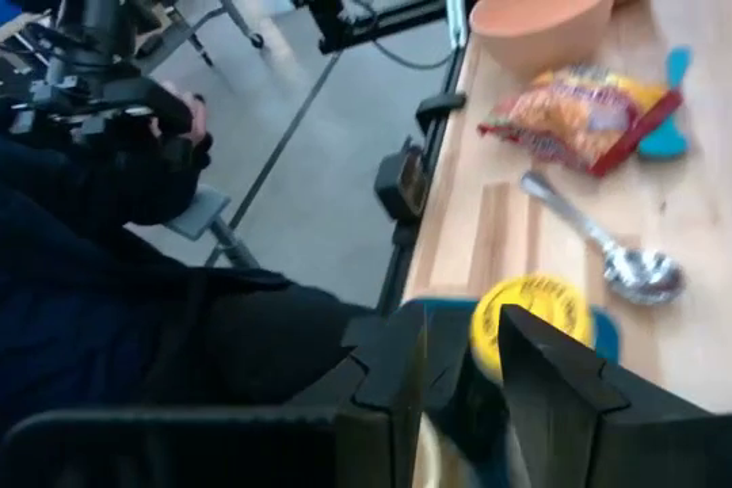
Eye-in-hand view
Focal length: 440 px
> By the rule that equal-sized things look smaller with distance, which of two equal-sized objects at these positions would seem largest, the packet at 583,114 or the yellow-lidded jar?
the yellow-lidded jar
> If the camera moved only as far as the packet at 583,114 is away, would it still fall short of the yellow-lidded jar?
no
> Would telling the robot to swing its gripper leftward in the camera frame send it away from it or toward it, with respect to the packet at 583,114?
away from it
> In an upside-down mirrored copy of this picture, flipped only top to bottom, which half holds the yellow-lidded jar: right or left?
right
